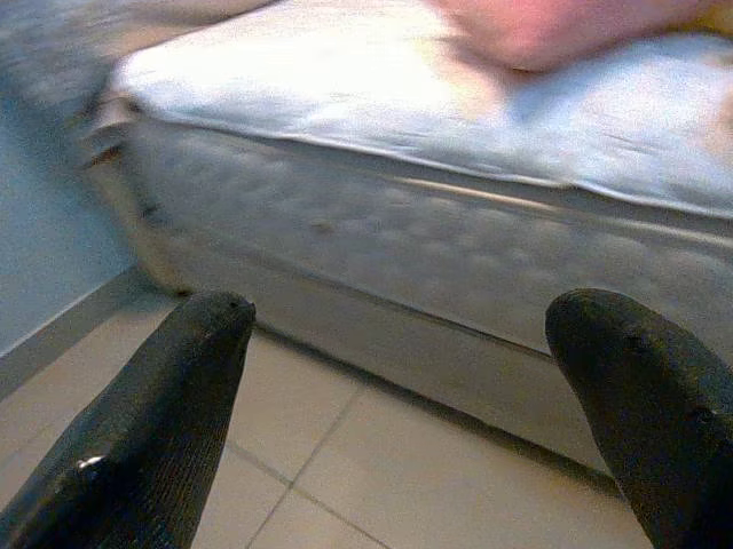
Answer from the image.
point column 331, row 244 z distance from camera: 28.0 inches
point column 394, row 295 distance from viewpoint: 26.9 inches
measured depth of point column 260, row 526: 29.8 inches
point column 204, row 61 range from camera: 31.9 inches
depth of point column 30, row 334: 42.5 inches
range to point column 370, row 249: 26.0 inches
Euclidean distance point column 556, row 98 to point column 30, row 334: 46.8 inches
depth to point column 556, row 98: 19.1 inches
